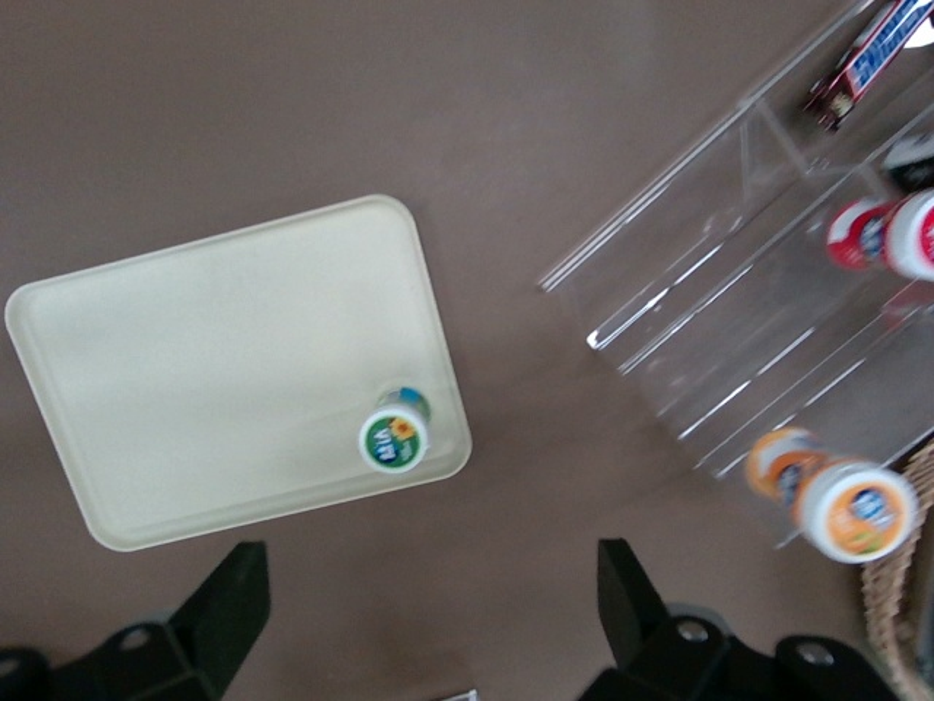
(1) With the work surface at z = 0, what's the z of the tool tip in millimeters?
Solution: 370
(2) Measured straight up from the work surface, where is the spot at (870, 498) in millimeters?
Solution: 231
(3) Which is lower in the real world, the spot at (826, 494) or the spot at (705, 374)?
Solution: spot at (705, 374)
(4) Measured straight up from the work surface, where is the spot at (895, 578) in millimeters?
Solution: 39
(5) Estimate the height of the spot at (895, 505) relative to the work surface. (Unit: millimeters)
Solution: 230
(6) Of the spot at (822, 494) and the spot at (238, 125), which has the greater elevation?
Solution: spot at (822, 494)
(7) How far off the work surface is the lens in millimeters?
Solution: 513
